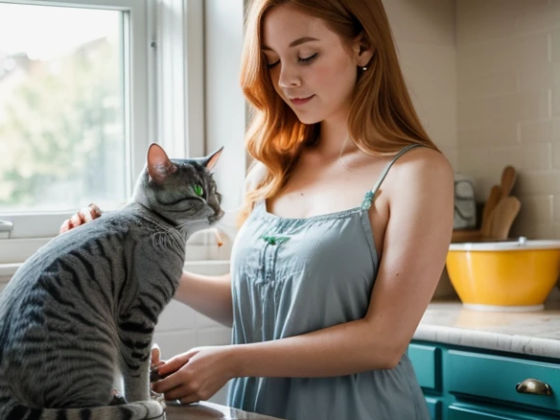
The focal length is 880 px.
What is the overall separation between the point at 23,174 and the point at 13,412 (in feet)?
4.27

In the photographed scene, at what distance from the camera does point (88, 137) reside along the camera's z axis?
8.33ft

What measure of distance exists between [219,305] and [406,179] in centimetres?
50

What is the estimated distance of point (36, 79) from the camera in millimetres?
2425

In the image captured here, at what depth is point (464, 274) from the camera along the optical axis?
2529mm

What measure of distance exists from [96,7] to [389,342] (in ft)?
4.77

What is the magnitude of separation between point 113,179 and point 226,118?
1.24ft

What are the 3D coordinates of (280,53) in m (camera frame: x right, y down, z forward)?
(0.00, -0.30, 1.71)

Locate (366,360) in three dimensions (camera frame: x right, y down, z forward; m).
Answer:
(0.15, 0.27, 1.57)

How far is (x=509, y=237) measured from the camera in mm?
2815

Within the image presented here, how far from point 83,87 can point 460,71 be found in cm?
126

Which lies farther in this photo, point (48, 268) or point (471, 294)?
point (471, 294)

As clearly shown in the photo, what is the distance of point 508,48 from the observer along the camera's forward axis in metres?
2.83

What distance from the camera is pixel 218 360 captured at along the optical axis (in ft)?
4.80

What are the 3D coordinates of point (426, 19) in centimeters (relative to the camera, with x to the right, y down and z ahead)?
(48, -62, 290)

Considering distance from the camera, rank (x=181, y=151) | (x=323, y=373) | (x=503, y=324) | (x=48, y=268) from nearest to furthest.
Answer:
(x=48, y=268), (x=323, y=373), (x=503, y=324), (x=181, y=151)

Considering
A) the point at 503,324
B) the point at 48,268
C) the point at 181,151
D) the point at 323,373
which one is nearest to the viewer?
the point at 48,268

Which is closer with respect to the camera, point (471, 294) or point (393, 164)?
point (393, 164)

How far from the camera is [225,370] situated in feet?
4.83

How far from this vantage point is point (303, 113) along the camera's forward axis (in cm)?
177

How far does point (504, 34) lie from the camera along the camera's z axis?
2846 millimetres

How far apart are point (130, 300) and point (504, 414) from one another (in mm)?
1133

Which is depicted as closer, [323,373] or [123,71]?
[323,373]
